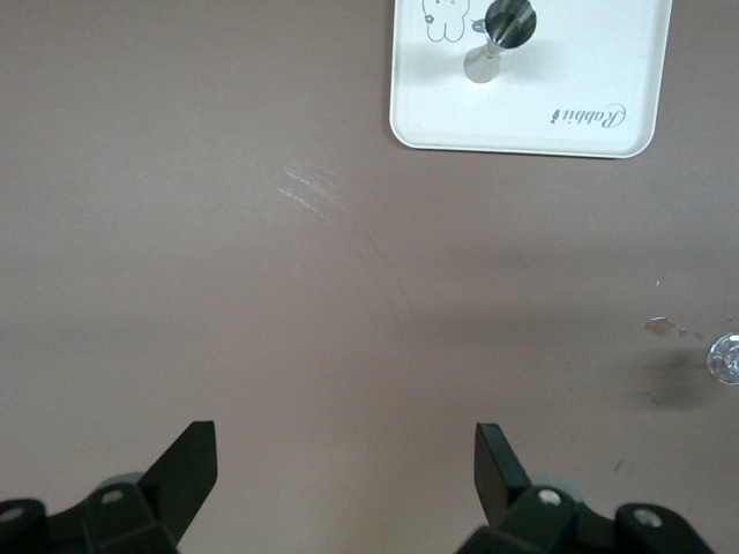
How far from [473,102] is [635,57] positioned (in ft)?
0.63

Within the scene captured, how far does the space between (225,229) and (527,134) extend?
37.8 centimetres

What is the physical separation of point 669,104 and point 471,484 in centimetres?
53.1

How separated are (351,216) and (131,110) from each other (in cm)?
28.9

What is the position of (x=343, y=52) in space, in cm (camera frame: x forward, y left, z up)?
(51.4, 3.4, 26.5)

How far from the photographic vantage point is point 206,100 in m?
0.52

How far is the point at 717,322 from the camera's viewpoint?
0.56 meters

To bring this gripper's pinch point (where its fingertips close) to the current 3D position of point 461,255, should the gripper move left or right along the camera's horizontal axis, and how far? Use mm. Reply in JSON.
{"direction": "right", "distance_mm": 118}

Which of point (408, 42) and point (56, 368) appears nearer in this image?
point (408, 42)

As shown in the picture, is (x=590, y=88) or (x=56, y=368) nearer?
(x=590, y=88)

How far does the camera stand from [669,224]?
0.54 m

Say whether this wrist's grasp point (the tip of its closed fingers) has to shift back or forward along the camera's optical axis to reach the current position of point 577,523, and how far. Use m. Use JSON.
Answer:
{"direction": "back", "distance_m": 0.065}

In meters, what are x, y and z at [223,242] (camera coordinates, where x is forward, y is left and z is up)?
(0.548, 0.184, 0.048)

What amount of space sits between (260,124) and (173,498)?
0.48 meters

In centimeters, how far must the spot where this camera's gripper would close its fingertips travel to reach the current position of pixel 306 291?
40.3

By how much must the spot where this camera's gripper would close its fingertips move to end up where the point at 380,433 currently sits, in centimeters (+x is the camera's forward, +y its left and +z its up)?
(42.2, -2.0, -13.6)

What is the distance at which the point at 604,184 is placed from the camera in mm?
536

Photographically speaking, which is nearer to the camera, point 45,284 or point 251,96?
point 251,96

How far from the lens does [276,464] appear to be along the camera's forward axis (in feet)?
1.95

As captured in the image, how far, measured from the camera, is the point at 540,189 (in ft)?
1.76

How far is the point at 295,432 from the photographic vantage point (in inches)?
23.08

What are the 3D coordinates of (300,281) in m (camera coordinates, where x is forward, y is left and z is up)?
(0.555, 0.090, 0.001)

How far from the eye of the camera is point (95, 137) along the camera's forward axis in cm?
52.9

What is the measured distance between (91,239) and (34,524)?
0.54 meters

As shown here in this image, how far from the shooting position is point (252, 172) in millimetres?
535
